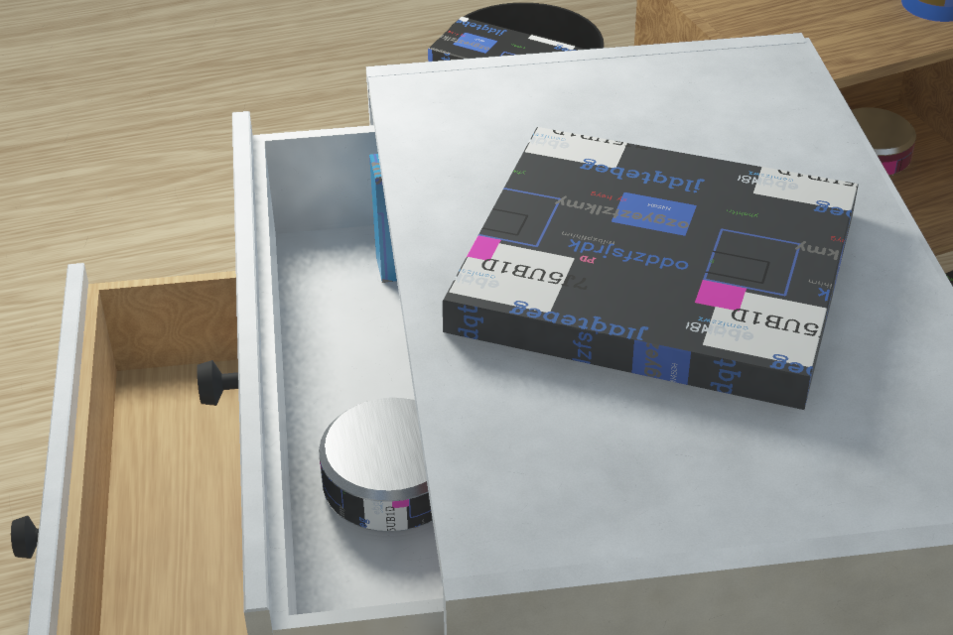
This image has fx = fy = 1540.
sensor-to-box located at [658, 265] distance: 86.6 centimeters
nearer item, the point at [38, 418] vs the can located at [376, 466]: The can located at [376, 466]
camera range to the point at [242, 612]: 100.8 centimeters
Distance (the can located at [376, 466], the point at [830, 455]): 26.3 centimeters
the point at [830, 455] camera distance: 78.6 centimeters
the point at [37, 504] distance from the box located at [658, 265]: 63.7 centimeters
the point at [867, 70] to the point at [242, 612] straight line: 69.5 centimeters
Euclidean the point at [183, 478]–the point at [136, 407]: 8.7 centimeters
